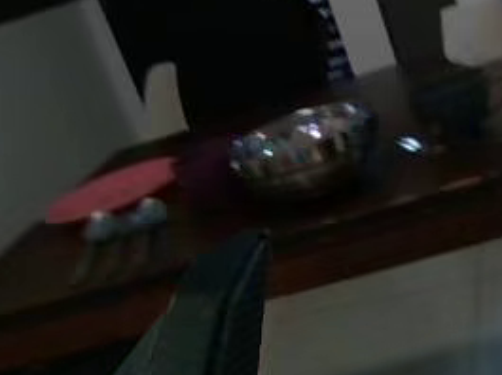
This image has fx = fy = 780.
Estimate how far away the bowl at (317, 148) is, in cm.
79.6
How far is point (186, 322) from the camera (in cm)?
8.7
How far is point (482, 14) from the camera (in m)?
1.11
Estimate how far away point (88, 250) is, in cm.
89.8
